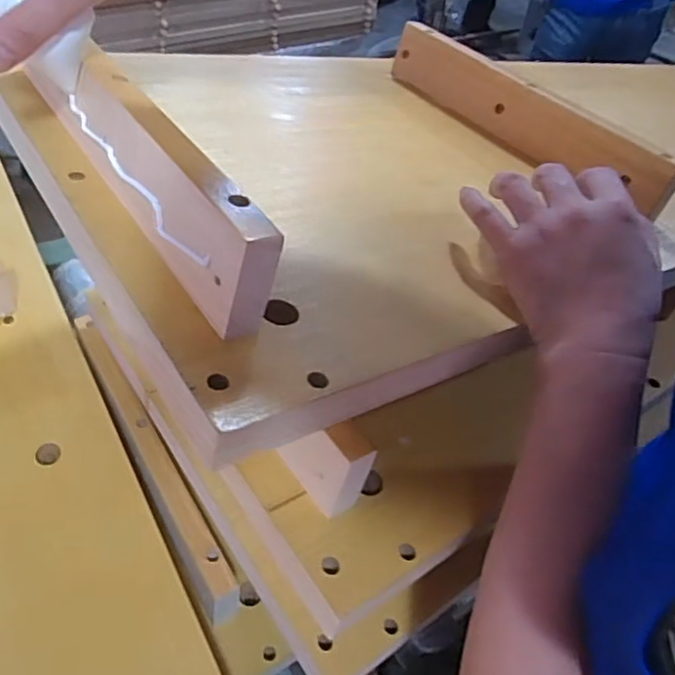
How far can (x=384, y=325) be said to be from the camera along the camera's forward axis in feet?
1.061

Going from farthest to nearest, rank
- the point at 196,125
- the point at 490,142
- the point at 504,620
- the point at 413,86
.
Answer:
the point at 413,86 → the point at 490,142 → the point at 196,125 → the point at 504,620

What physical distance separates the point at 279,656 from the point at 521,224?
36.5cm

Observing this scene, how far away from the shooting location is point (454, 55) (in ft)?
1.969

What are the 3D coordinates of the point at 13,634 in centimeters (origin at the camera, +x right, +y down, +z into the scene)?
(-22.6, 20.4, 43.5)

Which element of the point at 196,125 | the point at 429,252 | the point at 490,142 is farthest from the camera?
the point at 490,142

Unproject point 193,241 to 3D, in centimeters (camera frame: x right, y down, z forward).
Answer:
(-6.7, -4.5, 28.1)

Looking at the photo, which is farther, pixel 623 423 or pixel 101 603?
pixel 101 603

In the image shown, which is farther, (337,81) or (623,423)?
(337,81)

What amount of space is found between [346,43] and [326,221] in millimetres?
1292

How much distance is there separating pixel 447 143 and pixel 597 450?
1.018 ft

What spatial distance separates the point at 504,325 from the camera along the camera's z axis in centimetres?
35.1

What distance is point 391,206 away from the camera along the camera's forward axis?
0.426 m

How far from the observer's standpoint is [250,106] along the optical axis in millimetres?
493

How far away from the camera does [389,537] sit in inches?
14.45

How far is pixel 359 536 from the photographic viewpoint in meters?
0.362

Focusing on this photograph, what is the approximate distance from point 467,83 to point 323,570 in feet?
1.535

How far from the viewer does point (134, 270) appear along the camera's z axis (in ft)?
0.985

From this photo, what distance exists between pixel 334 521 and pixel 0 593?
0.265 m

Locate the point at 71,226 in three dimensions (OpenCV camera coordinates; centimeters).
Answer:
(-14.9, -6.2, 33.2)

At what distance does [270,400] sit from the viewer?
26.3 centimetres

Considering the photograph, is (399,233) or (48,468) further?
(48,468)

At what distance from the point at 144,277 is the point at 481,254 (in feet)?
0.707
